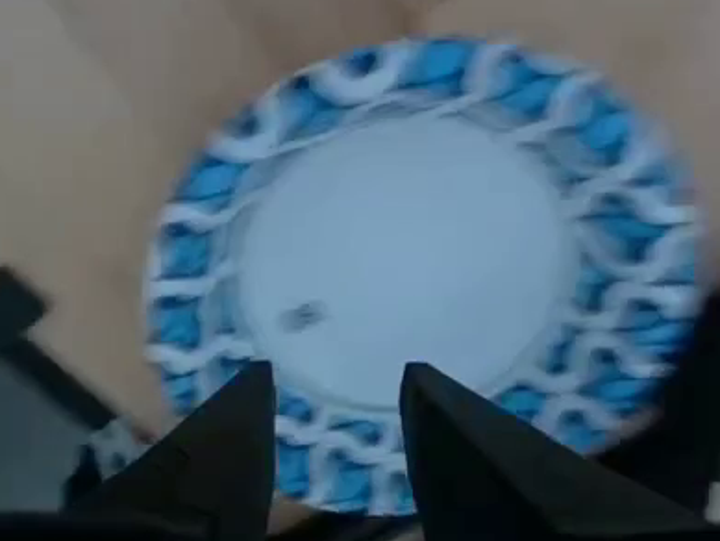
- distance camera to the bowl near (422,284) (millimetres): 241
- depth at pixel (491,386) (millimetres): 269
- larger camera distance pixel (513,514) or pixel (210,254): pixel (210,254)
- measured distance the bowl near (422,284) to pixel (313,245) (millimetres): 46
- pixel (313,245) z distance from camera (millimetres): 233
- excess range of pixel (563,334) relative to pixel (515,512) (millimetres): 187
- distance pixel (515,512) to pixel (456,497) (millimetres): 16
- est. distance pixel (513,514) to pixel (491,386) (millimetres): 210
